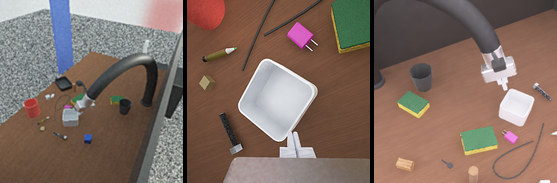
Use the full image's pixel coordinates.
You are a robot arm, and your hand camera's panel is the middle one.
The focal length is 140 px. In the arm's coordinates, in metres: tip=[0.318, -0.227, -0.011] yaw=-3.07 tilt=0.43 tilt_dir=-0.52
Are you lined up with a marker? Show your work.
Marker: pixel (218, 54)
Where the gripper would land: (303, 123)
Offset right in the picture: about -0.194 m
Offset up in the picture: about 0.144 m
Picture right, in the arm's axes = (cos(yaw), sin(yaw)) = (cos(-3.07), sin(-3.07)) = (-0.997, -0.072)
Picture up, in the arm's axes = (-sin(yaw), cos(yaw)) = (0.072, -0.997)
Move = offset right * picture right + offset up * picture up = -0.194 * (-0.997, -0.072) + 0.144 * (0.072, -0.997) = (0.204, -0.130) m
Target = tip + move = (0.318, -0.227) + (0.204, -0.130) = (0.522, -0.357) m
Length of the move = sqrt(0.204^2 + (-0.130)^2) = 0.242 m
Lined up (within 0.02 m)? 0.242 >= 0.02, so no
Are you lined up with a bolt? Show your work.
Bolt: pixel (227, 126)
Where the gripper would land: (303, 123)
Offset right in the picture: about -0.165 m
Offset up in the picture: about -0.017 m
Picture right, in the arm's axes = (cos(yaw), sin(yaw)) = (cos(-3.07), sin(-3.07)) = (-0.997, -0.072)
Picture up, in the arm's axes = (-sin(yaw), cos(yaw)) = (0.072, -0.997)
Move = offset right * picture right + offset up * picture up = -0.165 * (-0.997, -0.072) + (-0.017) * (0.072, -0.997) = (0.163, 0.029) m
Target = tip + move = (0.318, -0.227) + (0.163, 0.029) = (0.481, -0.198) m
Length of the move = sqrt(0.163^2 + 0.029^2) = 0.166 m
Lined up (within 0.02 m)? 0.166 >= 0.02, so no
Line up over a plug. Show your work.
Plug: pixel (301, 36)
Where the gripper would land: (303, 123)
Offset right in the picture: about -0.002 m
Offset up in the picture: about 0.161 m
Picture right, in the arm's axes = (cos(yaw), sin(yaw)) = (cos(-3.07), sin(-3.07)) = (-0.997, -0.072)
Picture up, in the arm's axes = (-sin(yaw), cos(yaw)) = (0.072, -0.997)
Move = offset right * picture right + offset up * picture up = -0.002 * (-0.997, -0.072) + 0.161 * (0.072, -0.997) = (0.014, -0.160) m
Target = tip + move = (0.318, -0.227) + (0.014, -0.160) = (0.332, -0.387) m
Length of the move = sqrt(0.014^2 + (-0.160)^2) = 0.161 m
Lined up before the move (within 0.02 m)? 0.161 >= 0.02, so no
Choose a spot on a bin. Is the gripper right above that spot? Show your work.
Bin: pixel (276, 99)
Where the gripper would land: (303, 123)
Offset right in the picture: about -0.053 m
Offset up in the picture: about 0.046 m
Picture right, in the arm's axes = (cos(yaw), sin(yaw)) = (cos(-3.07), sin(-3.07)) = (-0.997, -0.072)
Picture up, in the arm's axes = (-sin(yaw), cos(yaw)) = (0.072, -0.997)
Move = offset right * picture right + offset up * picture up = -0.053 * (-0.997, -0.072) + 0.046 * (0.072, -0.997) = (0.056, -0.042) m
Target = tip + move = (0.318, -0.227) + (0.056, -0.042) = (0.374, -0.269) m
Length of the move = sqrt(0.056^2 + (-0.042)^2) = 0.070 m
Lined up (within 0.02 m)? 0.070 >= 0.02, so no
